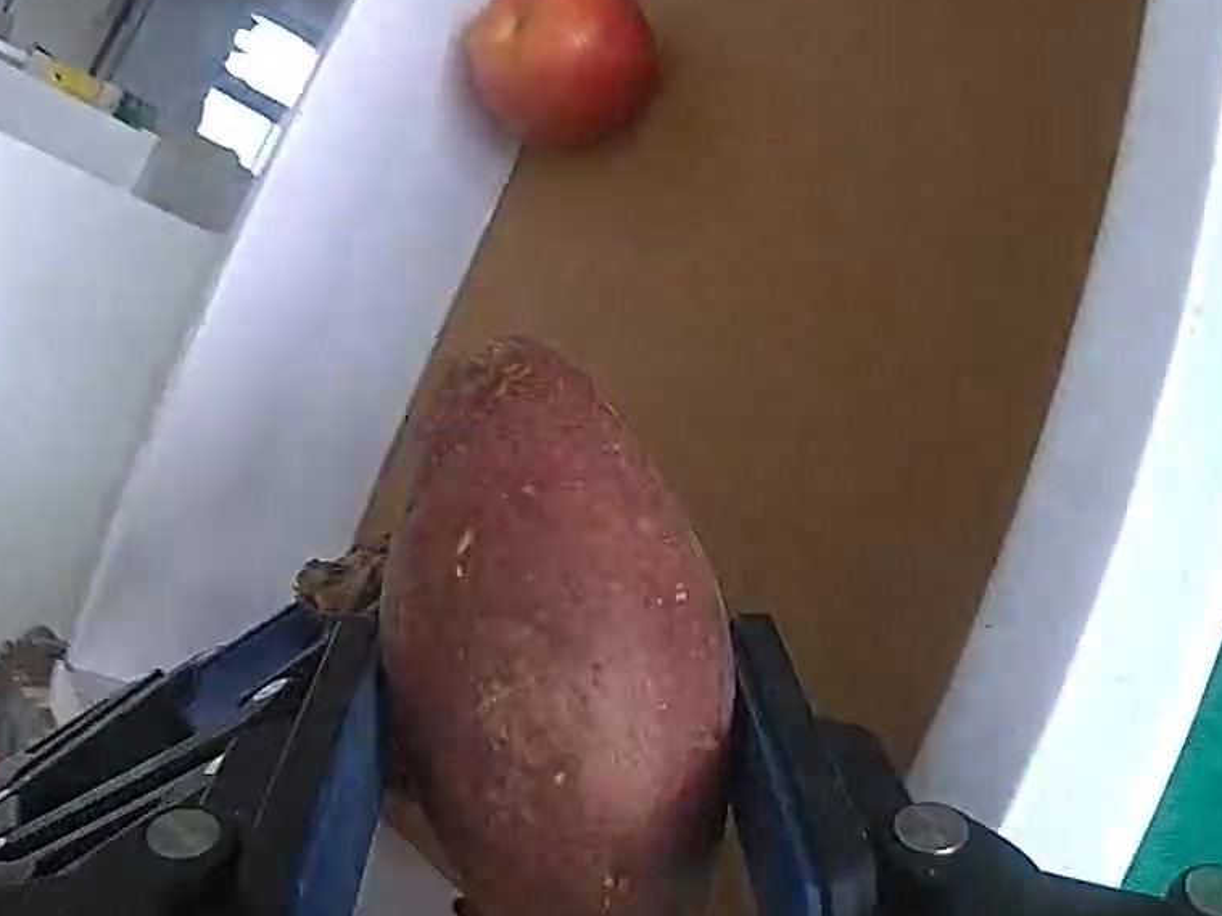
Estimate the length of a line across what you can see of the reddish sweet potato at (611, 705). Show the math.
Real size ≈ 3.7 cm
Edge pixels: (385, 705), (734, 705)
Apparent size = 734 − 385 = 349 px
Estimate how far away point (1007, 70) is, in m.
0.23
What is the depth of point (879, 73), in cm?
26.2
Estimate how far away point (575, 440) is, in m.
0.11
